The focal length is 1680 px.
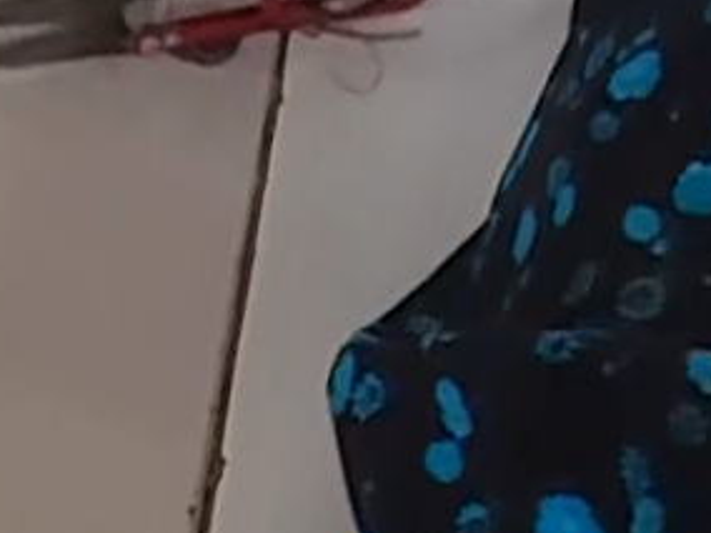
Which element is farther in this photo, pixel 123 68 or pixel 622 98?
pixel 123 68

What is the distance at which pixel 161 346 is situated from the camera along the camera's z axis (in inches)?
13.09

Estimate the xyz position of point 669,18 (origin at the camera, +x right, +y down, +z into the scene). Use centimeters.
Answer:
(5.4, -4.3, 30.0)

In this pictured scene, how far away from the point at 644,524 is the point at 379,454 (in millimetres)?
46

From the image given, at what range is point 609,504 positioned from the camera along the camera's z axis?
0.770 feet

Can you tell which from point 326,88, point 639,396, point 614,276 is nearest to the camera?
point 639,396

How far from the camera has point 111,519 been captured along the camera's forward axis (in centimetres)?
31.0

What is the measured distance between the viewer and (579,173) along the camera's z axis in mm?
291

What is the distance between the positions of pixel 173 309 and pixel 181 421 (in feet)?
0.084

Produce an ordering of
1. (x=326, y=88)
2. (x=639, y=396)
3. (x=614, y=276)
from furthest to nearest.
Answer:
1. (x=326, y=88)
2. (x=614, y=276)
3. (x=639, y=396)

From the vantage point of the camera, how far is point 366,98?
376 mm

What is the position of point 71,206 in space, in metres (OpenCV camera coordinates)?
(-0.060, -0.013, 0.355)

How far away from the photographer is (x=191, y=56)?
0.374 meters

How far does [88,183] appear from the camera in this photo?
1.177 feet

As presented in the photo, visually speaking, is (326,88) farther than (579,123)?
Yes

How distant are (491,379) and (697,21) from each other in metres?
0.083

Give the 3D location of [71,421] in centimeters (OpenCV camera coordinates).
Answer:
(-5.6, 3.1, 32.6)

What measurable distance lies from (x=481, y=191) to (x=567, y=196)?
0.071 m

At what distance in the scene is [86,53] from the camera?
366 mm

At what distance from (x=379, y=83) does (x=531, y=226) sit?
0.089 metres

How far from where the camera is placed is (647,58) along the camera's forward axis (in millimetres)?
294

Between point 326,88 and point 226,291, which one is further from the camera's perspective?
point 326,88

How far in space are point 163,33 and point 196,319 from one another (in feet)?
0.232
